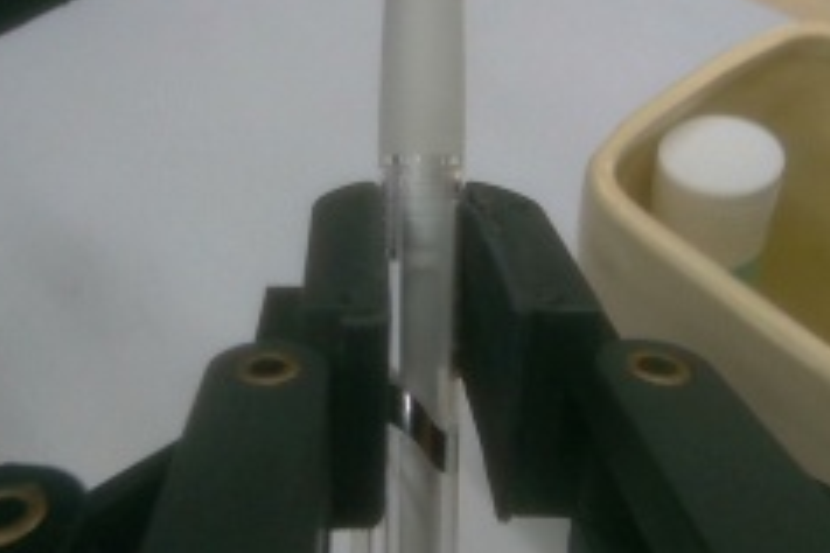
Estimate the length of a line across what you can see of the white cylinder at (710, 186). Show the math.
True size ≈ 2.5 cm
Opposite edges: (655, 171), (773, 204)
Apparent size = √((773 − 655)² + (204 − 171)²) = 123 px
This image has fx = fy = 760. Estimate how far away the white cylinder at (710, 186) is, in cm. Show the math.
Distance from the camera = focal length × true size ÷ apparent size = 760 × 2.5 ÷ 123 = 15.4 cm
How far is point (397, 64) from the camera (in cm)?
8.8
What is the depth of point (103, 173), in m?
0.346
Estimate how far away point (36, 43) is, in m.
0.424
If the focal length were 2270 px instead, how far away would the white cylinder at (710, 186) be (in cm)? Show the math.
Distance from the camera = focal length × true size ÷ apparent size = 2270 × 2.5 ÷ 123 = 46.1 cm
